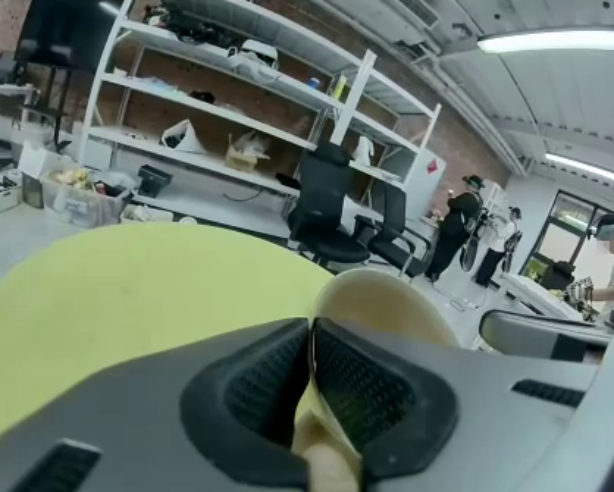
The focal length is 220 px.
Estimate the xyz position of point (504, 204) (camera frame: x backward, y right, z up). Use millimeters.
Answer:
(-4171, 4666, 813)

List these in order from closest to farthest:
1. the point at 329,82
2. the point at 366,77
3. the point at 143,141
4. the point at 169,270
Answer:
the point at 169,270 < the point at 143,141 < the point at 366,77 < the point at 329,82

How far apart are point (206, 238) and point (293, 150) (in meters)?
2.220

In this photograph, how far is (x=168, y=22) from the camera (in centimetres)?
97.1

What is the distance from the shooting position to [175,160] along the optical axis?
2057 millimetres

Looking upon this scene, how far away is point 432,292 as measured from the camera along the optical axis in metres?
2.795

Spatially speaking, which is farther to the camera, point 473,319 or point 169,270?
point 473,319

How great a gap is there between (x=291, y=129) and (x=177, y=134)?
1255mm

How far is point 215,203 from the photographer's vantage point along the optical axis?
215.3 cm

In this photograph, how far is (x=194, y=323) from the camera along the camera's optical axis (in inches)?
11.22

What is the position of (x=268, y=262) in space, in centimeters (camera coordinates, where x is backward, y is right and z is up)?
(-48.8, -8.5, -3.6)

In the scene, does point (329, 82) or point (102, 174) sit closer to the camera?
point (102, 174)

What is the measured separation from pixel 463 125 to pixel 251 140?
3.710 meters

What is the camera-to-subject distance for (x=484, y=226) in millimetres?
2714

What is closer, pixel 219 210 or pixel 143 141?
pixel 143 141

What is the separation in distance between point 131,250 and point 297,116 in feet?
7.971

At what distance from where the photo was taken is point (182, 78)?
1684 millimetres

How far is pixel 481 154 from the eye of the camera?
3579mm

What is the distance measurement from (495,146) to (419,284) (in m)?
3.422

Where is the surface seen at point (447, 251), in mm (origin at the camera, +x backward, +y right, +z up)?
(-2953, 2036, -134)

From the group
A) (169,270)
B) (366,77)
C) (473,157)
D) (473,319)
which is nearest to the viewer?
(169,270)

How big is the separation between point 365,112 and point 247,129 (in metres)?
1.491

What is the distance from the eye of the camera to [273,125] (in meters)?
2.221
